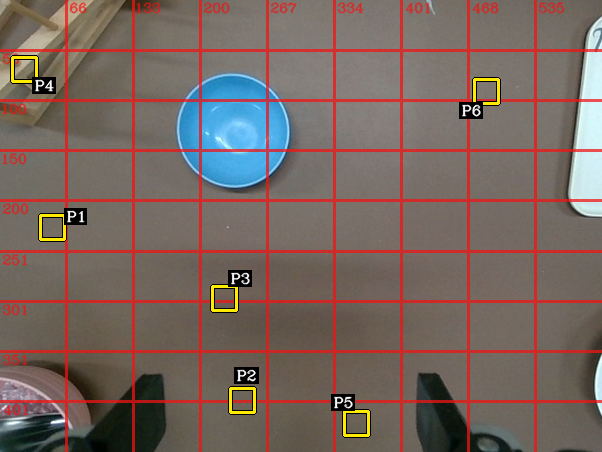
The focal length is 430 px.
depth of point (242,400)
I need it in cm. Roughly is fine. Roughly 62 cm.
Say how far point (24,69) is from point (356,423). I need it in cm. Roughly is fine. Approximately 62 cm.
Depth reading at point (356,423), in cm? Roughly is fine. Depth: 62 cm.
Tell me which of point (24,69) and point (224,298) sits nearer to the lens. Point (24,69), I think.
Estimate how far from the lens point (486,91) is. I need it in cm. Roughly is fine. Close to 55 cm.
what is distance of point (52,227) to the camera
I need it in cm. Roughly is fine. 59 cm.
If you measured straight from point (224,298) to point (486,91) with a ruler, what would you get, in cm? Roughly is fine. approx 45 cm
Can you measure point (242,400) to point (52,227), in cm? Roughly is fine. About 35 cm apart.
